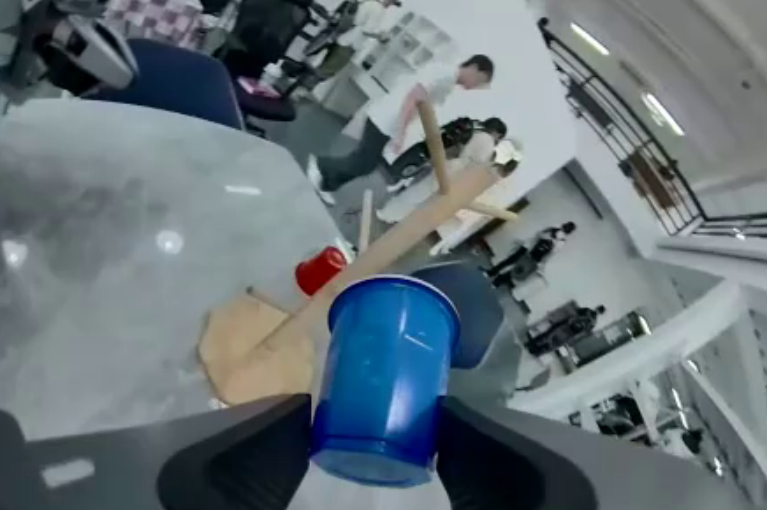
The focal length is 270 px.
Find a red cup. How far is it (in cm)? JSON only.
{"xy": [322, 268], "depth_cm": 42.9}
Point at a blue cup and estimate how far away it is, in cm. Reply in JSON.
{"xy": [380, 375], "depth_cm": 9.4}
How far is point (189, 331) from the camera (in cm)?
27.9
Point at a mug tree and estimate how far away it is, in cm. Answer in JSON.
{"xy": [254, 350], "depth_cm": 31.7}
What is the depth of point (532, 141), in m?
2.682
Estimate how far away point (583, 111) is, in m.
3.434
